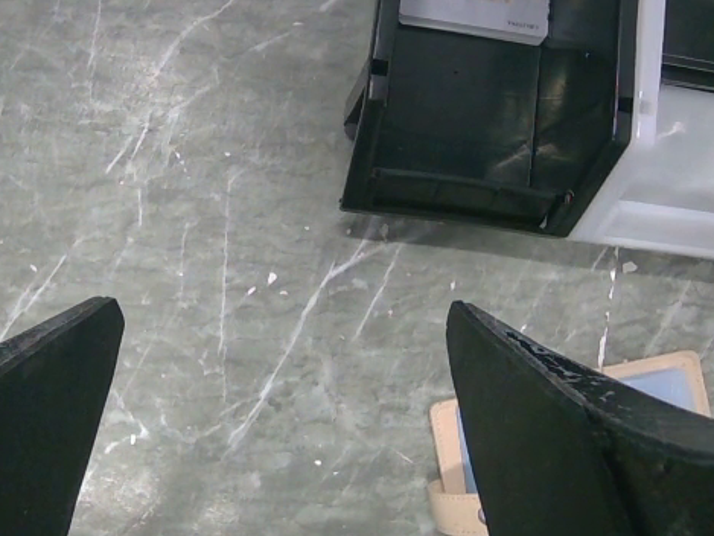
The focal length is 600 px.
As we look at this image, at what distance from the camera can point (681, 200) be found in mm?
361

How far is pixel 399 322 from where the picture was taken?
13.14 inches

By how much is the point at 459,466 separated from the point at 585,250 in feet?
0.463

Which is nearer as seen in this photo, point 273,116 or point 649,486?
point 649,486

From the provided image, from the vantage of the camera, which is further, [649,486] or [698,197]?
[698,197]

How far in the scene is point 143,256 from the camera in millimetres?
312

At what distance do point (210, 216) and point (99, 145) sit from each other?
7.2 centimetres

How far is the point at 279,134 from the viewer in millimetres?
325

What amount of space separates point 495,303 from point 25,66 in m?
0.290

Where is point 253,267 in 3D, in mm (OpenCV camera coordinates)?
(-57, 0, 321)

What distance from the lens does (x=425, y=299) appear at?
13.25 inches

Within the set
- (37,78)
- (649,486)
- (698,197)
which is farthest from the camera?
(698,197)

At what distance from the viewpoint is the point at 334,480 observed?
326 millimetres

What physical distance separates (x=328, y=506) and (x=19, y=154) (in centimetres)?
25.2

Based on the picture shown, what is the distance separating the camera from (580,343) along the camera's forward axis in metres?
0.351

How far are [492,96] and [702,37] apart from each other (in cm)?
12.9

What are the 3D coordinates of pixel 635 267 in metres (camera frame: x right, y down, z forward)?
(0.160, -0.001, 0.357)

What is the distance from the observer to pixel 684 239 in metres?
0.321

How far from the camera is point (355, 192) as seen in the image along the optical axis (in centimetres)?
29.4

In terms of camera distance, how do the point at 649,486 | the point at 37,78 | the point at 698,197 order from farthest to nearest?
the point at 698,197 → the point at 37,78 → the point at 649,486

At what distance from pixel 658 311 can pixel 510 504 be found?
0.920 feet

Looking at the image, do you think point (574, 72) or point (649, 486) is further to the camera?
point (574, 72)

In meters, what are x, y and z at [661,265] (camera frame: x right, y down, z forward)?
(0.176, -0.002, 0.360)
